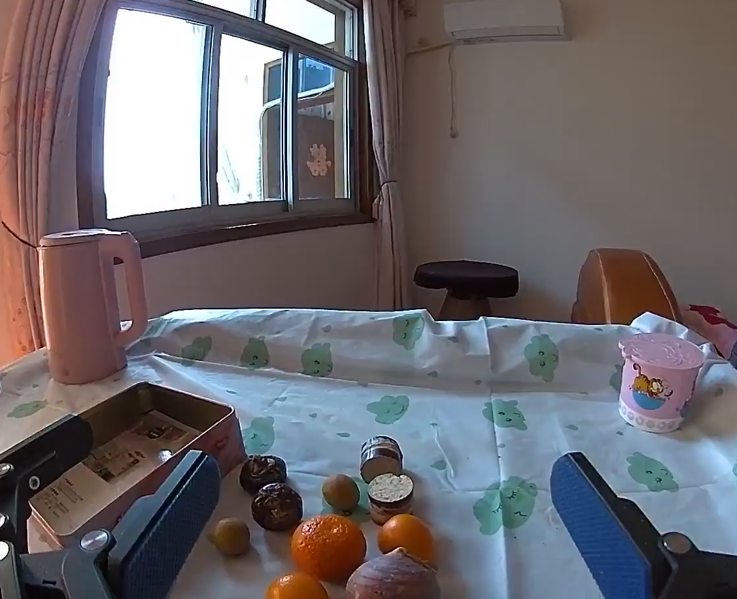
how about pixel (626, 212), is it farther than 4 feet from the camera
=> yes
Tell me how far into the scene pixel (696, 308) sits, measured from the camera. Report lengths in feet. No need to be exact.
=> approximately 5 feet
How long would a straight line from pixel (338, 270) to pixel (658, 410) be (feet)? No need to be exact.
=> approximately 7 feet
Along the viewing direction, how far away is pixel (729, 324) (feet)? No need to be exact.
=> approximately 4 feet
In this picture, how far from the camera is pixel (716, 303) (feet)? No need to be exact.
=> approximately 6 feet
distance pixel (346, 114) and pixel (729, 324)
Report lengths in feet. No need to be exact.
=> approximately 8 feet
